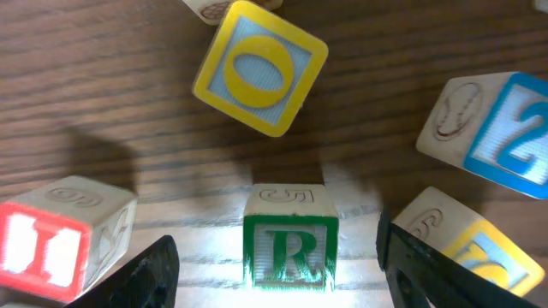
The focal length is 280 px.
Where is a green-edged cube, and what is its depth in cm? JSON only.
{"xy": [292, 217], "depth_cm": 8.5}
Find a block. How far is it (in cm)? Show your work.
Location: (265, 58)
Edge pixels: (233, 117), (284, 20)
Apparent span = sqrt((284 - 233)^2 + (117 - 20)^2) = 110 px
Actual span: about 2.9 cm
Depth = focal length * actual span / apparent span = 280 * 2.9 / 110 = 7.4 cm
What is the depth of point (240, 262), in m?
0.123
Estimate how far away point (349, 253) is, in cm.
12.0
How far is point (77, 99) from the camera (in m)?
0.111
